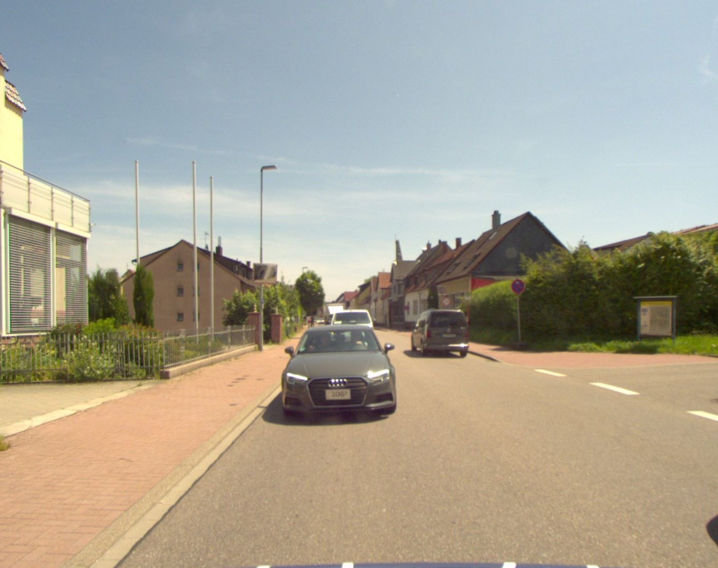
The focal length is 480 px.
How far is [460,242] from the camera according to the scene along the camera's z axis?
178 ft

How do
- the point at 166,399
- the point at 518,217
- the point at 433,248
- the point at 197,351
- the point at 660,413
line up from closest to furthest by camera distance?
the point at 660,413 → the point at 166,399 → the point at 197,351 → the point at 518,217 → the point at 433,248

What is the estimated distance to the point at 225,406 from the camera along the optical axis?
8.71 m

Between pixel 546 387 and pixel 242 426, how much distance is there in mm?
6883

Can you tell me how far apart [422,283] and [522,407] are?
4714 cm

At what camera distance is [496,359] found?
1731 cm

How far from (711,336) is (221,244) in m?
50.3

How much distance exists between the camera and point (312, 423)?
736 cm

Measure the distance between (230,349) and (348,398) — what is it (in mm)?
11077

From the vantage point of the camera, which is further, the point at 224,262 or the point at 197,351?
the point at 224,262

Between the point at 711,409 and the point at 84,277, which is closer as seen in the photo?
the point at 711,409

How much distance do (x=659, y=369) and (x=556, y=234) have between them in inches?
1073

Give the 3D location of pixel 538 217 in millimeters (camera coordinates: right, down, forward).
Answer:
(13993, -5091, 38347)

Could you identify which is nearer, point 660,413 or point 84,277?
point 660,413

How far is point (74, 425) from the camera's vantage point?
7.00 m

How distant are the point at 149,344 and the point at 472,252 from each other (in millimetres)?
36569

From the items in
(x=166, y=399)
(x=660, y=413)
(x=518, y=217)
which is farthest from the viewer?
(x=518, y=217)

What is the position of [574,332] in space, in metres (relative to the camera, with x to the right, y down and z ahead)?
(8.48, 1.96, 18.95)

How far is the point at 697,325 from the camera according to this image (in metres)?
18.4

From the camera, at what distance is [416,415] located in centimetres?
781

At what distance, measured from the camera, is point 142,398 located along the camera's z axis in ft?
30.8

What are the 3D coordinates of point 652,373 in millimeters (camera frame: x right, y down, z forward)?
(7479, 2304, 12238)

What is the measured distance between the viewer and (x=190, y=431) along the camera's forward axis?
6840 millimetres
